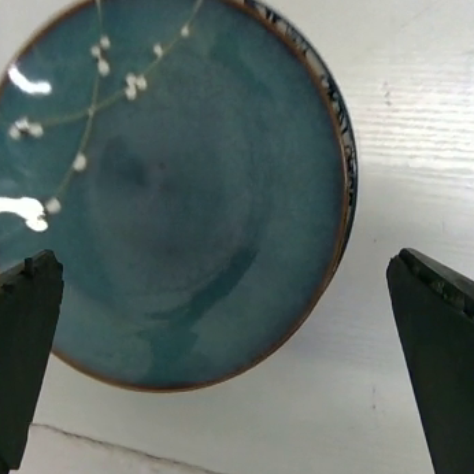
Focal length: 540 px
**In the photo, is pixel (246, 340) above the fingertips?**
no

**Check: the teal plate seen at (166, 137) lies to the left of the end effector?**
yes

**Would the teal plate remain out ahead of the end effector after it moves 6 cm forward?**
yes

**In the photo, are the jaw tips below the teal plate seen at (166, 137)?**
yes

